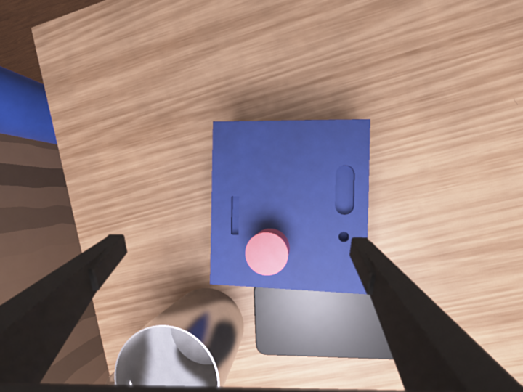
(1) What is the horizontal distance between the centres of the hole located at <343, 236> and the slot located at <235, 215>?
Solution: 9.3 cm
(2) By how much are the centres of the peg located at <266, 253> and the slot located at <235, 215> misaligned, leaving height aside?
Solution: 4.1 cm
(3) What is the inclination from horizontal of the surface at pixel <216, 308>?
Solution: 89°
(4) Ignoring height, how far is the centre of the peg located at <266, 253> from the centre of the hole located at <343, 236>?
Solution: 6.1 cm
